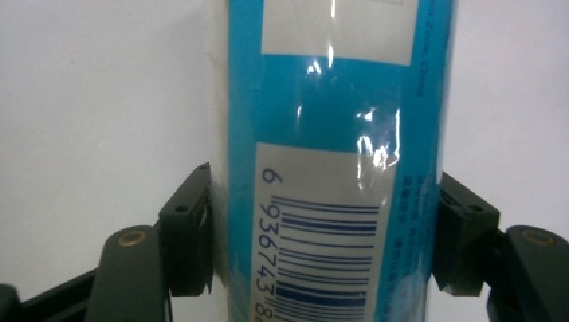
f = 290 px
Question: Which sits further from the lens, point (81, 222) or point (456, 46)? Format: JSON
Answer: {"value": "point (456, 46)"}

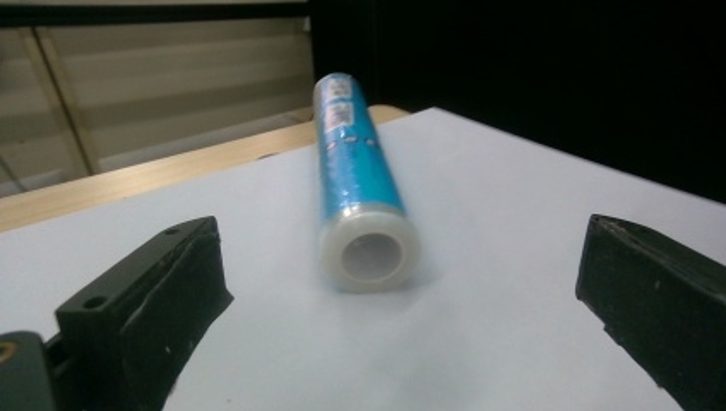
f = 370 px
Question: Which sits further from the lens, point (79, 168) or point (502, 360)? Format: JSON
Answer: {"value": "point (79, 168)"}

